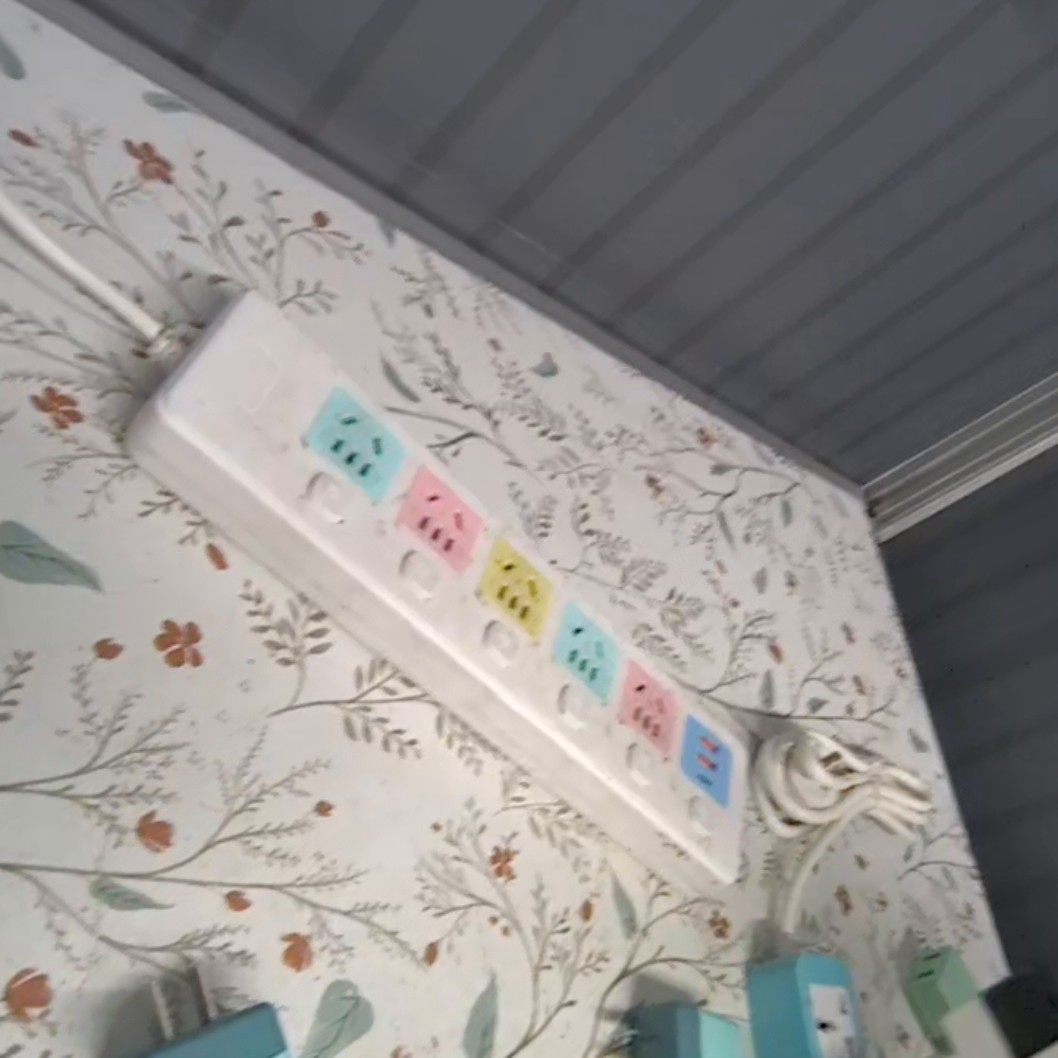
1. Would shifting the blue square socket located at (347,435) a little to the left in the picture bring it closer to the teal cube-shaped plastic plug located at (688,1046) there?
No.
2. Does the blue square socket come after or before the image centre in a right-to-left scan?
After.
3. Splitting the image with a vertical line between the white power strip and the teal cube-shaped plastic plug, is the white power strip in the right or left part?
Left.
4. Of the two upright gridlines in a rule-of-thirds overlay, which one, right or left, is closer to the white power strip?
Left.
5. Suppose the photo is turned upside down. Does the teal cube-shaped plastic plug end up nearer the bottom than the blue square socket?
No.
